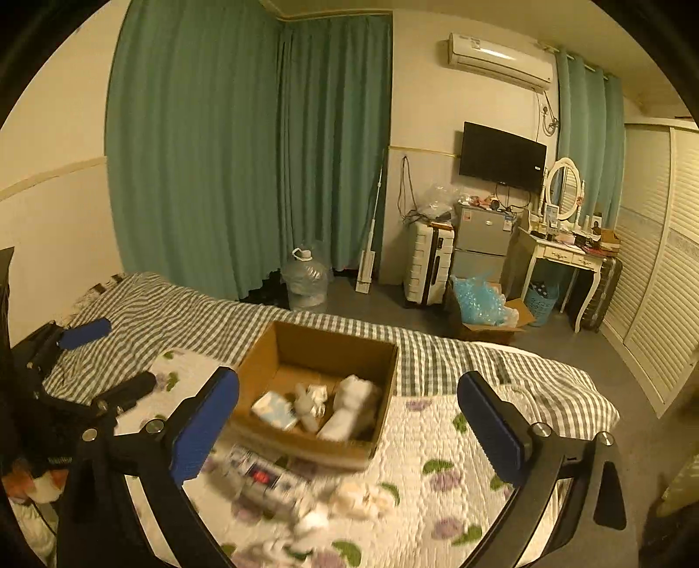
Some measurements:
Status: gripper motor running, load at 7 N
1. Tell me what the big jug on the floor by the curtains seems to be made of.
It seems to be made of clear plastic.
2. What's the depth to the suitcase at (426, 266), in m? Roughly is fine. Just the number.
1.8
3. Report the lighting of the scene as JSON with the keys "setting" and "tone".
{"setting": "indoor", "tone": "warm and yellowish"}
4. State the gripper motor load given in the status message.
The gripper motor load is 7 N.
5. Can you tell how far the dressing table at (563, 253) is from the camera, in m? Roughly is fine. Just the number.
1.5
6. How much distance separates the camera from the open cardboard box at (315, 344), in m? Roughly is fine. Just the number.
0.5
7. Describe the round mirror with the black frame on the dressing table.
The mirror on the dressing table is oval and has a white frame, not a black one.
